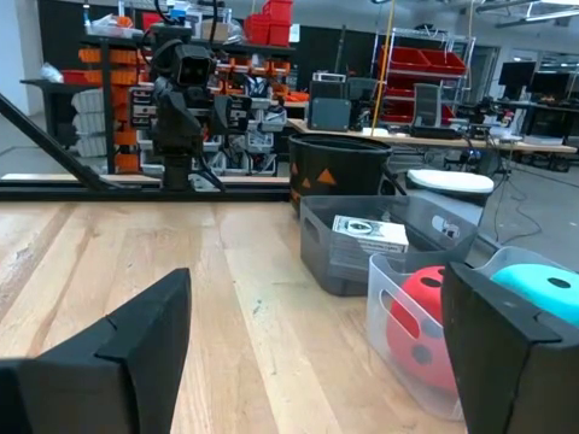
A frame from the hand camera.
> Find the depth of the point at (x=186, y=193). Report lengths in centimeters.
70.1 cm.
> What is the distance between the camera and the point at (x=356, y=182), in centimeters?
It's about 61.9 cm away.
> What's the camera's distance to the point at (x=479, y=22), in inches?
The depth is 192.2 in.
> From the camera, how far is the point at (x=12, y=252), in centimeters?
Approximately 46.1 cm.
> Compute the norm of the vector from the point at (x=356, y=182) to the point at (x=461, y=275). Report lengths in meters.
Approximately 0.534 m.
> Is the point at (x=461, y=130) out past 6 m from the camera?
no
